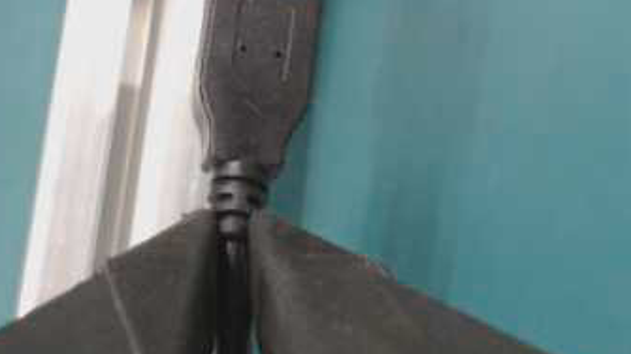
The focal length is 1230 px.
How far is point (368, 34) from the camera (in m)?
0.243
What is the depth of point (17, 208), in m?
0.225
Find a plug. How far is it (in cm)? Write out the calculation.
Position in the image: (255, 63)
Edges: (202, 60), (313, 70)
Size in the image = √((313 - 202)² + (70 - 60)²) = 111 px
Physical size ≈ 1.5 cm
Depth = focal length · physical size / size in the image = 1230 · 1.5 / 111 = 16.6 cm
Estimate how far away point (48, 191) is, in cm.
20.5
